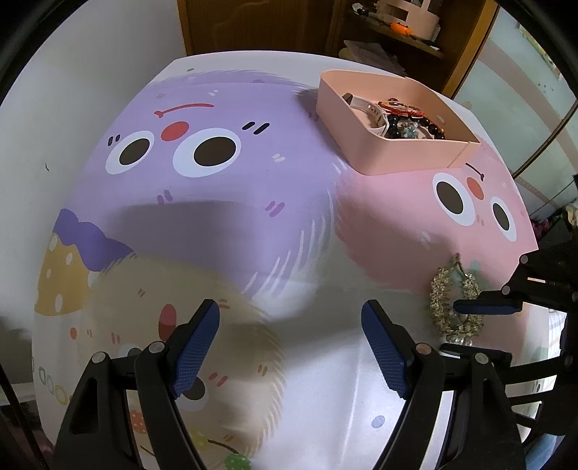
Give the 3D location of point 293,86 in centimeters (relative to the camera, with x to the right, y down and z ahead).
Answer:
(0.8, -20.7, 23.9)

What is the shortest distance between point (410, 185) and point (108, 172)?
312mm

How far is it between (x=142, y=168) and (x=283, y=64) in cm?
26.7

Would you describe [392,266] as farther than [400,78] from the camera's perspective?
No

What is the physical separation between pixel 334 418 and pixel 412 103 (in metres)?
0.376

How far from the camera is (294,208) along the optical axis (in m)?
0.166

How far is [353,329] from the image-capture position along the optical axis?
13.4cm

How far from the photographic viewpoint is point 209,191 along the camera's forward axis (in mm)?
168

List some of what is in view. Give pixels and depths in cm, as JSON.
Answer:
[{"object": "watch", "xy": [368, 108], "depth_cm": 21.6}, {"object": "pink tray", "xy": [365, 152], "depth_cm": 16.3}]

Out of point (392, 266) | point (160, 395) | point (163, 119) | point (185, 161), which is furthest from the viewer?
point (163, 119)

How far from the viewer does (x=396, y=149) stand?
0.154 metres

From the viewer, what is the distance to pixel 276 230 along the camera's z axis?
15.8 centimetres

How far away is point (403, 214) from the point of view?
173 mm

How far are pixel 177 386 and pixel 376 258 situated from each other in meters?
0.147

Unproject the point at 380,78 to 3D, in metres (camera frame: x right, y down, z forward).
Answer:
(0.118, -0.211, 0.205)

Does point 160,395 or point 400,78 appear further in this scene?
point 400,78

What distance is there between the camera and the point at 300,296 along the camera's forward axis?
0.141 m

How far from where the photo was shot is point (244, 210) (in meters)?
0.163
